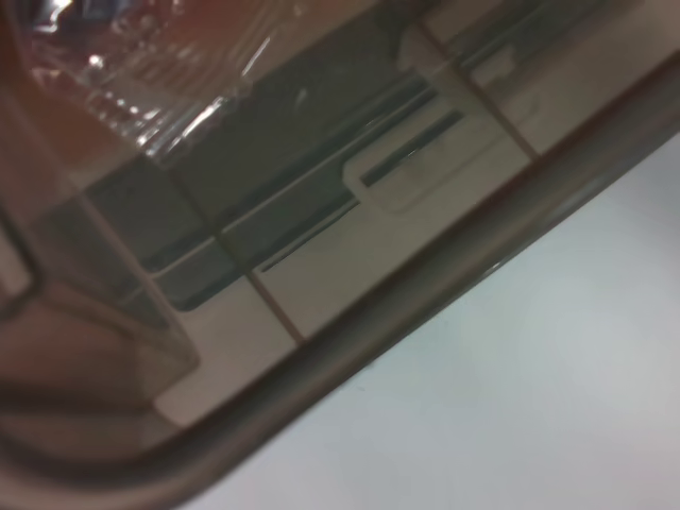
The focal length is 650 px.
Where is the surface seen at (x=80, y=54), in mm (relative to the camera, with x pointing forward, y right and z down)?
(95, -37, -30)

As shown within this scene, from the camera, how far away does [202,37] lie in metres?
0.096

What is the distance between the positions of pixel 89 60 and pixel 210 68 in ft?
0.057

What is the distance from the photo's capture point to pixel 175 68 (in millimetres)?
95

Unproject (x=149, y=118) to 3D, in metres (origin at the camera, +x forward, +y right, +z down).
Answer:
(0.095, -0.028, -0.021)

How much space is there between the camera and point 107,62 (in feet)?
0.312

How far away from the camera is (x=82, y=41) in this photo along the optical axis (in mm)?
95

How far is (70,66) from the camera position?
0.095m

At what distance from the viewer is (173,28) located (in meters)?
0.096

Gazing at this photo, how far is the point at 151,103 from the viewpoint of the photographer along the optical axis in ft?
0.312

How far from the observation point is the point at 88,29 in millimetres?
95

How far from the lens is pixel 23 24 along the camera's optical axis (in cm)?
9.5

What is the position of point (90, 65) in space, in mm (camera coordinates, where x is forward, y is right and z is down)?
(95, -36, -29)
